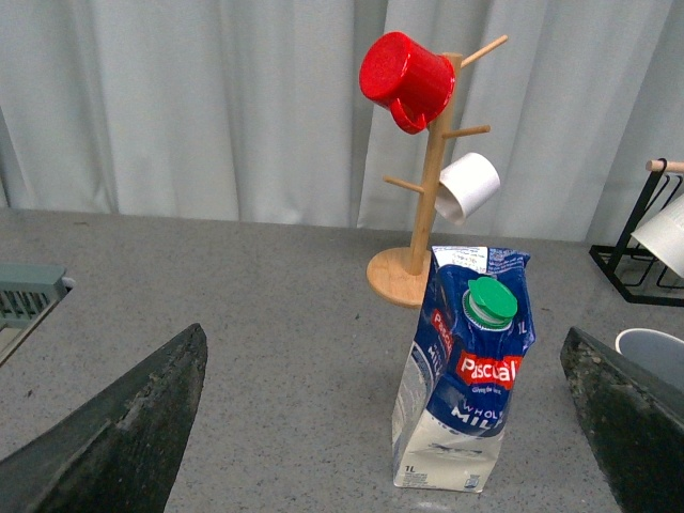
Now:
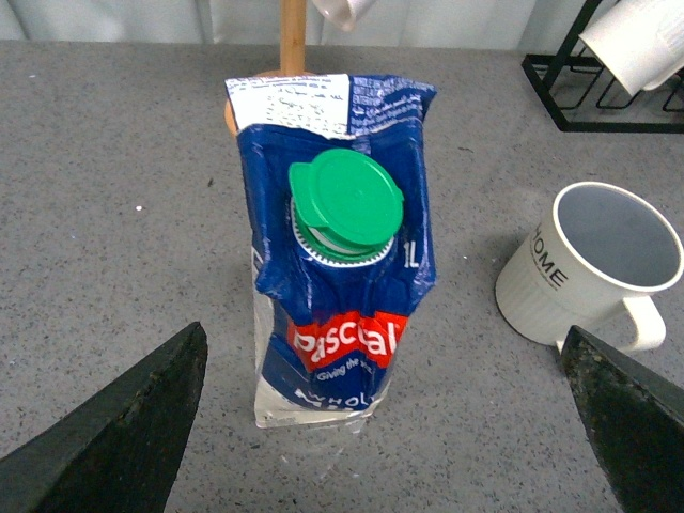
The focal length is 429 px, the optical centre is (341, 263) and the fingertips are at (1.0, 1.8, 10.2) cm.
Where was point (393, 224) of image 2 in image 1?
[513, 310]
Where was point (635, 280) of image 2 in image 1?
out of view
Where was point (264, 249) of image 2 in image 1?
[455, 314]
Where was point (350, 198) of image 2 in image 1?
[493, 296]
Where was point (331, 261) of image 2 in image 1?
[483, 326]
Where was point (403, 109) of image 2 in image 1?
[514, 263]
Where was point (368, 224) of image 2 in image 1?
[502, 308]
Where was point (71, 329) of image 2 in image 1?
[266, 399]
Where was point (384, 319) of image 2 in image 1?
[508, 359]
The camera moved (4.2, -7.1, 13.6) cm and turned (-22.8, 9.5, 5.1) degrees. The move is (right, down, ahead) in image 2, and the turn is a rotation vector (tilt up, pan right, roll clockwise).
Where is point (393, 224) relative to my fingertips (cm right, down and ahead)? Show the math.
In image 1: (513, 310)
Lens distortion: small
With the camera's turn undone = (513, 310) rotated by (22.8, -9.5, -5.1) degrees = (435, 125)
Parallax in y = 125 - 224 = -99 px
Pixels from centre = 125 - 263 = -138 px
Depth = (focal length * move down - pixels from centre * move ahead) / parallax = (429 * (-7.1) - (-138) * 13.6) / (-99) = (-3045.9 - (-1876.8)) / (-99) = -1169.1 / (-99) = 11.8 cm
Right of the camera = (x - centre x) * depth / focal length = (393 - 341) * 11.8 / 429 = 1.4 cm
Down from the camera = (y - centre y) * depth / focal length = (224 - 263) * 11.8 / 429 = -1.1 cm
Offset = (right, down, depth) - fingertips = (1.4, -1.1, 11.8) - (1.0, 1.8, 10.2) = (0.4, -2.9, 1.6) cm
If I closed now, would that point be between the fingertips? no
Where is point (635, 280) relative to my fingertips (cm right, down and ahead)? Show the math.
In image 1: out of view, so can't triangulate
Depth: about 28.2 cm
Right of the camera: about 19.6 cm
Down from the camera: about 1.2 cm
Offset = (right, down, depth) - fingertips = (19.6, 1.2, 28.2) - (1.0, 1.8, 10.2) = (18.6, -0.6, 18.0) cm
If I closed now, would that point be between the fingertips? no
